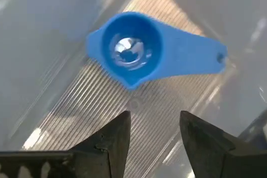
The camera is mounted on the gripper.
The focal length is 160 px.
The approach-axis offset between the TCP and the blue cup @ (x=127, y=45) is 4.9 centimetres.
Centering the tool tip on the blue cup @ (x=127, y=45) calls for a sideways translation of 2.2 centimetres to the left.
